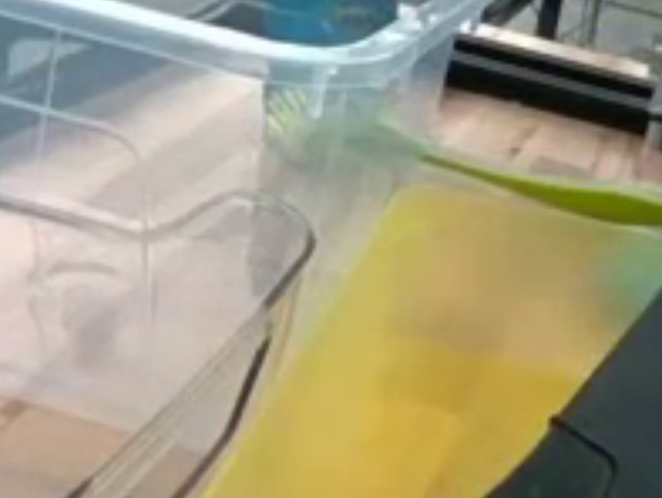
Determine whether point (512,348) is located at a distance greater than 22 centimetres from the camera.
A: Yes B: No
A
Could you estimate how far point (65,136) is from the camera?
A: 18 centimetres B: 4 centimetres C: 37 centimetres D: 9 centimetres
C
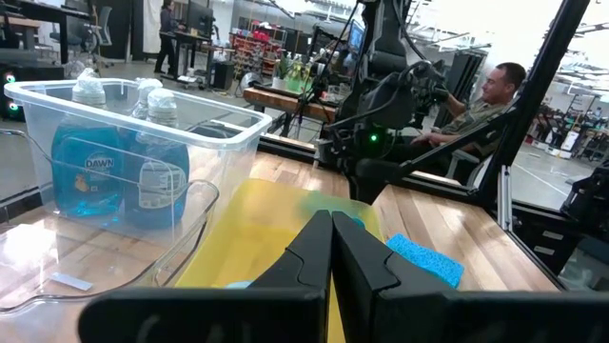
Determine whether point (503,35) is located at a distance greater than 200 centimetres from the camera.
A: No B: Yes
B
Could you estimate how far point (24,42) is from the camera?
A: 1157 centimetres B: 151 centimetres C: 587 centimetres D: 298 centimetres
D
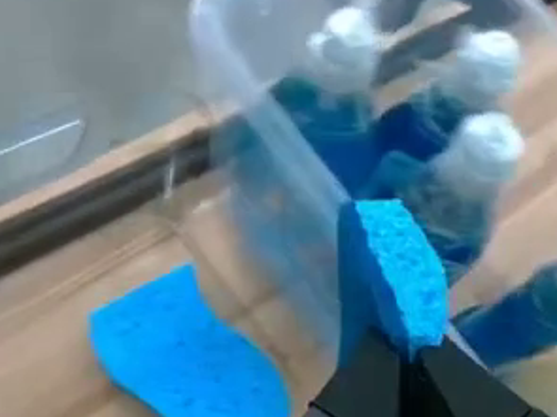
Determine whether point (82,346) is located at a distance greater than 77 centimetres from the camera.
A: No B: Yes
A
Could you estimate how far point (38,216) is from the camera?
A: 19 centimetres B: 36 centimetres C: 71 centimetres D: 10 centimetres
B
